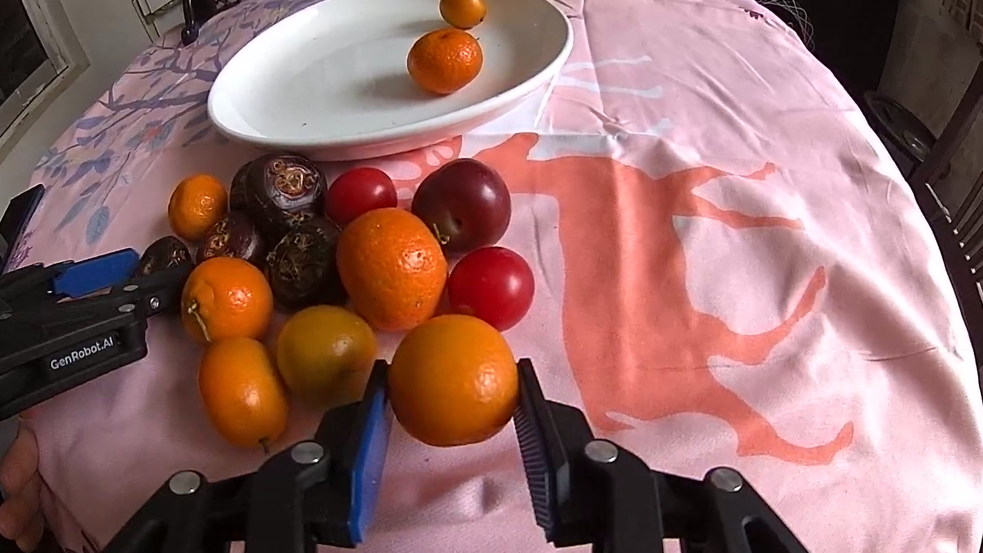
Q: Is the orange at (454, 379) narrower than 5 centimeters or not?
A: Yes.
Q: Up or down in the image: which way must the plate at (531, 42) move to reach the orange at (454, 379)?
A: Down.
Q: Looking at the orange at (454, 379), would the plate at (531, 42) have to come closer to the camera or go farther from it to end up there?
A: Closer.
